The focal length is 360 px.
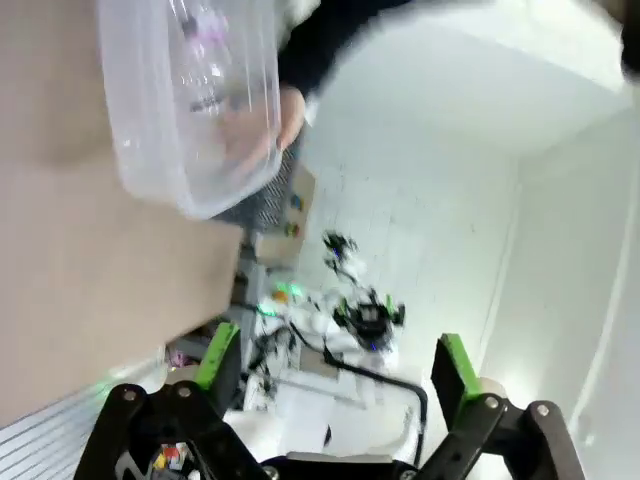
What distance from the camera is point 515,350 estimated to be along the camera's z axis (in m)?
2.731

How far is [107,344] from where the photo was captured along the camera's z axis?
0.495 m

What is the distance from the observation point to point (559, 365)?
207.0 cm

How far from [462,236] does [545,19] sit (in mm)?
2408

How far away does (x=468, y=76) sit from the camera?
2.141 metres

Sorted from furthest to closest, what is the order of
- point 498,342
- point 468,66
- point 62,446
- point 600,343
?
point 498,342, point 468,66, point 600,343, point 62,446

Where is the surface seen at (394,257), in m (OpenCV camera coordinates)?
(0.745, 0.122, 3.572)

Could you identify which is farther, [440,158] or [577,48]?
[440,158]

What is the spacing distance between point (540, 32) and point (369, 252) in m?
2.582

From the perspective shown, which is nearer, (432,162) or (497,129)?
(497,129)

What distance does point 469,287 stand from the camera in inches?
136.04

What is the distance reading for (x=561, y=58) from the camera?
153.1cm

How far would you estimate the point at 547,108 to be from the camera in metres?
2.130

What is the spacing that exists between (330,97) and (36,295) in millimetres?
3160

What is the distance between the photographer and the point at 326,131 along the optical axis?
357.6cm

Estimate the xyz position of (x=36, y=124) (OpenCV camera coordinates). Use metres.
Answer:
(-0.305, -0.130, 0.289)

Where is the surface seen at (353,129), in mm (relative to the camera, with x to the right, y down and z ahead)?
(339, -1168, 3525)

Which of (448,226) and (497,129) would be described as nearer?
(497,129)

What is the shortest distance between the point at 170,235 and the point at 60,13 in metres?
0.446

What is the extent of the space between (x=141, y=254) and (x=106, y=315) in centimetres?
12.2

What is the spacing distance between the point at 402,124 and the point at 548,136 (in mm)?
1400

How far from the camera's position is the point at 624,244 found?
1637 mm

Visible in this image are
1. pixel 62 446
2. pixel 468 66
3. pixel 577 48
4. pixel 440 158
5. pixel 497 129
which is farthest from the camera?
pixel 440 158
